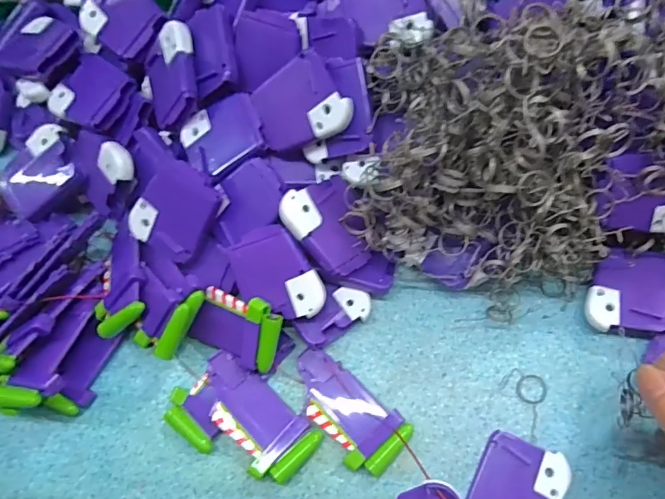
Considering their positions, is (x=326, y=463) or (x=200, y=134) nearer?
(x=326, y=463)

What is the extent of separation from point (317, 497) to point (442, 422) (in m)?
0.091

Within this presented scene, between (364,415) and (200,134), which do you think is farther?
(200,134)

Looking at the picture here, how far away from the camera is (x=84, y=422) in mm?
335

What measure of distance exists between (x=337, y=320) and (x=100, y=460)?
7.03 inches

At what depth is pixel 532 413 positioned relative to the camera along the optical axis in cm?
28.6

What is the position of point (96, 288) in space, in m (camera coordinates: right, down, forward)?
(-0.161, 0.028, 0.352)

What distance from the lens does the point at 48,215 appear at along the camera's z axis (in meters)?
0.378

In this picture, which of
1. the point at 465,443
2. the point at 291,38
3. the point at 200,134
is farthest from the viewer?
the point at 200,134

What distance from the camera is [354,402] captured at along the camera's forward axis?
299 millimetres

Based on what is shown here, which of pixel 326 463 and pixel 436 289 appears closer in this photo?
pixel 326 463

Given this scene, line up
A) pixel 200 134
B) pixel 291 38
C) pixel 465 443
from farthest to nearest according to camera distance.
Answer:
pixel 200 134 > pixel 291 38 > pixel 465 443

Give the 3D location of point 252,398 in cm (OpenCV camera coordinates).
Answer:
(-5.1, 9.8, 31.3)

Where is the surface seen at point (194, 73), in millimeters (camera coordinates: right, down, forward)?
(-89, -116, 336)

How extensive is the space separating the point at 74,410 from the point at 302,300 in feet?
0.560

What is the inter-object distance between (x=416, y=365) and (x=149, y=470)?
185mm

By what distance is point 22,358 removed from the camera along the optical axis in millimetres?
322

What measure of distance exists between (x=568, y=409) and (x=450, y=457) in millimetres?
83

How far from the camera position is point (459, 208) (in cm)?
28.8

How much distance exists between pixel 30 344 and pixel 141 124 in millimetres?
162

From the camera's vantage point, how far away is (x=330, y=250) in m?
0.308

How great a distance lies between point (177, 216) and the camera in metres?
0.331

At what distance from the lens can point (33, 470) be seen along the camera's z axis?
0.327 metres
